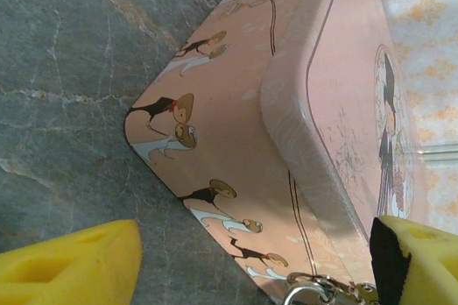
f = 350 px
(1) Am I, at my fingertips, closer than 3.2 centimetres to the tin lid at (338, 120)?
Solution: no
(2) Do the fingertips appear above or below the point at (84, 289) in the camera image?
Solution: above
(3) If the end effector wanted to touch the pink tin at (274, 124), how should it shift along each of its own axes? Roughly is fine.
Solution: 1 centimetre to the right, 2 centimetres up, 3 centimetres forward
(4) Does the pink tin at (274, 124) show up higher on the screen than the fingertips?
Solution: yes
